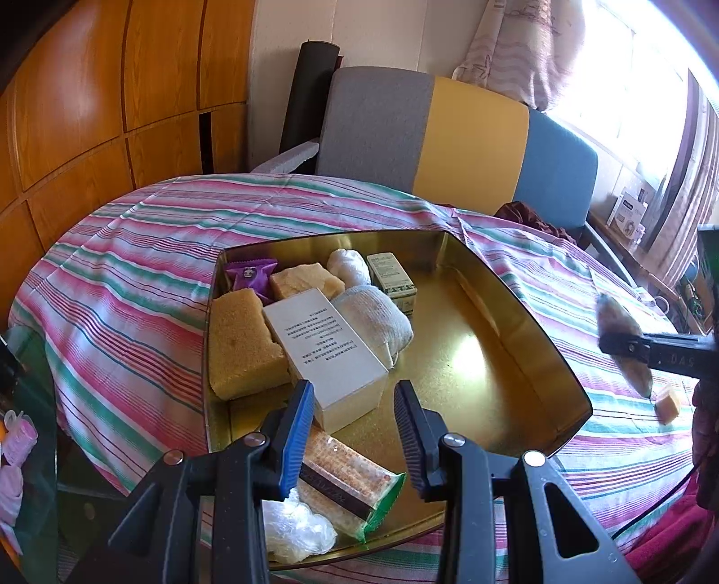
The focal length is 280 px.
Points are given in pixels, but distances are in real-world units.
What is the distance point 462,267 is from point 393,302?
122 millimetres

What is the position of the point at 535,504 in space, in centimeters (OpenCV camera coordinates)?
(4.6, 4.8, 4.5)

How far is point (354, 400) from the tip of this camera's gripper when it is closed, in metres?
0.045

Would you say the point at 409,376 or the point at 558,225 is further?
the point at 558,225

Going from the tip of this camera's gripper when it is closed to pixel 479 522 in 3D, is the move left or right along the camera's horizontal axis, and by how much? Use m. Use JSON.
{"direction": "right", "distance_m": 0.028}

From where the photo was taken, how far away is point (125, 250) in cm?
32.6

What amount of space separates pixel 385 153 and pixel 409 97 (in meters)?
0.246

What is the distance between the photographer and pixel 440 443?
75mm

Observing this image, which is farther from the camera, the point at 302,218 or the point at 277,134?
the point at 277,134

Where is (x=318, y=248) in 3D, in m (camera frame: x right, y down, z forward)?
(-0.038, -0.070, 0.293)

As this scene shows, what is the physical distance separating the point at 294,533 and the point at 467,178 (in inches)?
41.47

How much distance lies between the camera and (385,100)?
0.771 meters

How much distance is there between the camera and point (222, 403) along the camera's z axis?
17.9cm

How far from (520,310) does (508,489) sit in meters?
0.220

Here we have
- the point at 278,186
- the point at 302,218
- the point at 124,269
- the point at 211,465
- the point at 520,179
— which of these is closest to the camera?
the point at 211,465

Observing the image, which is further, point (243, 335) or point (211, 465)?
point (243, 335)

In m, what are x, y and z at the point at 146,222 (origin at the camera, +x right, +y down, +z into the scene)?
(-0.393, -0.173, 0.396)

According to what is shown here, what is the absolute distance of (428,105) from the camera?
747 mm

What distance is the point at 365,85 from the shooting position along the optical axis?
75.6 centimetres

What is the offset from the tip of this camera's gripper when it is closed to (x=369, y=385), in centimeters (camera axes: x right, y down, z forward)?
(1.1, 1.0, 3.9)

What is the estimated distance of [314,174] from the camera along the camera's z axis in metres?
0.979

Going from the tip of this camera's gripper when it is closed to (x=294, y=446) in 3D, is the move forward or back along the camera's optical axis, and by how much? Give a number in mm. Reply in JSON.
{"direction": "back", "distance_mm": 50}

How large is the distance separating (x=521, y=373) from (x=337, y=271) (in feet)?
0.708

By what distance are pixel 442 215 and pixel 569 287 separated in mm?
280

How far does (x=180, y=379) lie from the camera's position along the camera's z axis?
203mm

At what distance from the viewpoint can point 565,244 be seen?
1.553 ft

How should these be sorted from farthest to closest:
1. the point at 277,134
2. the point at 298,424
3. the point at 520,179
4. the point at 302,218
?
the point at 277,134
the point at 520,179
the point at 302,218
the point at 298,424
